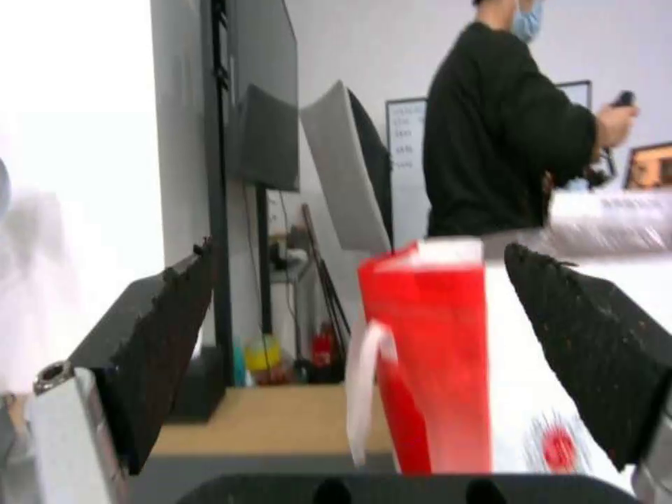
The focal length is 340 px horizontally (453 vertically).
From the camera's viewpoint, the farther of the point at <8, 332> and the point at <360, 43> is the point at <360, 43>.
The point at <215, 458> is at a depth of 0.59 m.
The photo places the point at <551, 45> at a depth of 2.51 m.
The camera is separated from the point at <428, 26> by 2.56 m.
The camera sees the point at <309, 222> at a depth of 2.64 m.
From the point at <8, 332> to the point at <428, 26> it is 2.71 m.
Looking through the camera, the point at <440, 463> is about 0.25 m away.
